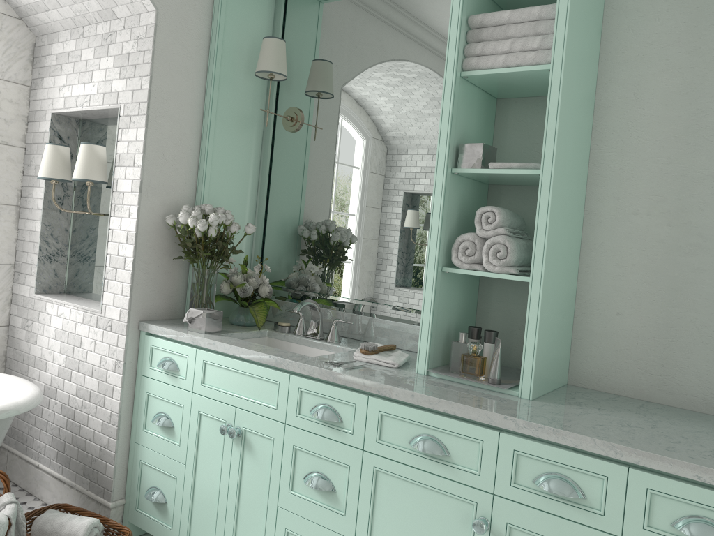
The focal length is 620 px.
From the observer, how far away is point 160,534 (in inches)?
120

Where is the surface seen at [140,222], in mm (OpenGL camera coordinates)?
(-1114, 98, -3180)

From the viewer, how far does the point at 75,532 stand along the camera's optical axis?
2.63 m

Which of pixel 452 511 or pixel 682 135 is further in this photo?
pixel 682 135

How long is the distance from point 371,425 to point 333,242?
1281 millimetres

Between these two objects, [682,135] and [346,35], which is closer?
[682,135]

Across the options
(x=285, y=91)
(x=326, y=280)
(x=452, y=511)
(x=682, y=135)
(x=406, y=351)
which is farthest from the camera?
(x=285, y=91)

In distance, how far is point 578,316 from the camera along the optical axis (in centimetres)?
264

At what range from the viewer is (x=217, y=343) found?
2.87 metres

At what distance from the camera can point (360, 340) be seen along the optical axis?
327 centimetres

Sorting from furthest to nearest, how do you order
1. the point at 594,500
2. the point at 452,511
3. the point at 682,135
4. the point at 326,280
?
the point at 326,280 → the point at 682,135 → the point at 452,511 → the point at 594,500

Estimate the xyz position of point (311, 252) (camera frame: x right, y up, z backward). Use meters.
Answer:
(-0.26, -0.06, -3.51)

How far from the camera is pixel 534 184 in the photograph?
2733 mm

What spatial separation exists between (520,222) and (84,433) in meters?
2.53

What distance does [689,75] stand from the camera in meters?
2.44

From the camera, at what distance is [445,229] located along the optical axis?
8.47 ft

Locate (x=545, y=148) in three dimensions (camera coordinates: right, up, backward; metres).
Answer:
(0.71, 0.35, -2.31)

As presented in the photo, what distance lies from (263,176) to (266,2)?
104cm

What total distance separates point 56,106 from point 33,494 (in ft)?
7.49

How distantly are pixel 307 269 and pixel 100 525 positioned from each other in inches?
62.8

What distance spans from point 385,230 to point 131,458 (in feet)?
5.83

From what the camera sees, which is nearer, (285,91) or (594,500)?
(594,500)

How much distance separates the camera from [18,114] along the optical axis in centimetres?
381
